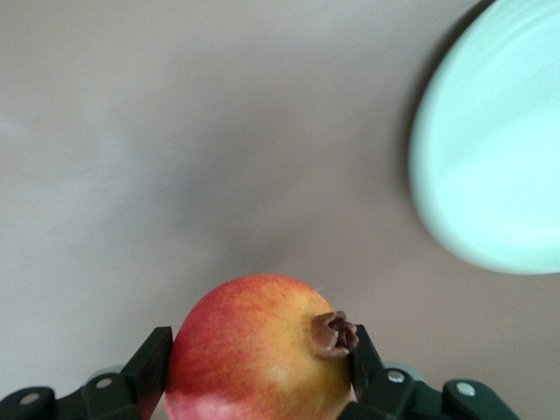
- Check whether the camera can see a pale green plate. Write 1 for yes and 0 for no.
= 1
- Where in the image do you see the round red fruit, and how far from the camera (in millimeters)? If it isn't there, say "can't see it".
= (259, 351), 118 millimetres
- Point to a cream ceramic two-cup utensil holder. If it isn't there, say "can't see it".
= can't see it
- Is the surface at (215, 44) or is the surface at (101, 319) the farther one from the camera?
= surface at (101, 319)
